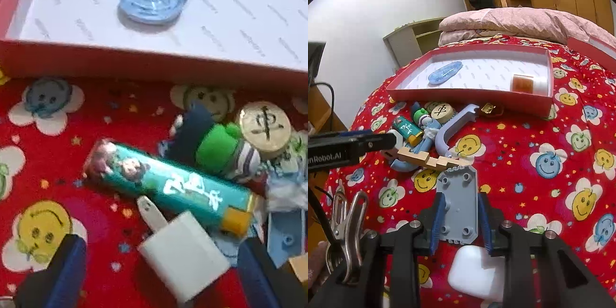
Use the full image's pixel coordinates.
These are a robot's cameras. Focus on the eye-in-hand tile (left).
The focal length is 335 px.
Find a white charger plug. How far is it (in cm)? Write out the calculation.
Pixel: (182, 256)
Endpoints: (148, 263), (199, 224)
Apparent span = √((199 - 148)² + (263 - 224)²) = 64 px
Real span ≈ 2.5 cm
Distance = focal length × real span / apparent span = 335 × 2.5 / 64 = 13.1 cm
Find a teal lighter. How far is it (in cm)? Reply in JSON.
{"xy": [168, 185], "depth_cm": 15.0}
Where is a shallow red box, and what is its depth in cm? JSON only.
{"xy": [189, 62], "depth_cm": 15.8}
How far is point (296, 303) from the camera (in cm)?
7.9
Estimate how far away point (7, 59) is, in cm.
15.9
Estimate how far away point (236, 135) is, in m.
0.153
